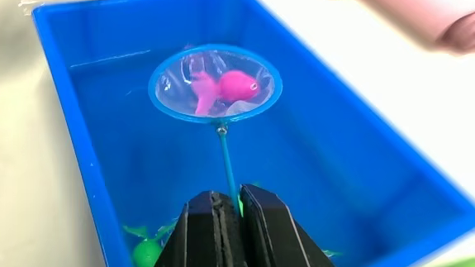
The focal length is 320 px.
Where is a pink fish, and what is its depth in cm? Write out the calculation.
Location: (226, 87)
Opposite edges: (195, 94), (258, 85)
Apparent size = sqrt((258 - 195)**2 + (94 - 85)**2) = 64 px
True size ~ 3.7 cm
Depth = focal length * true size / apparent size = 320 * 3.7 / 64 = 18.5 cm
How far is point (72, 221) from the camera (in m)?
0.23
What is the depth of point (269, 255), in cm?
6.3
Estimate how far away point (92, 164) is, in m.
0.18
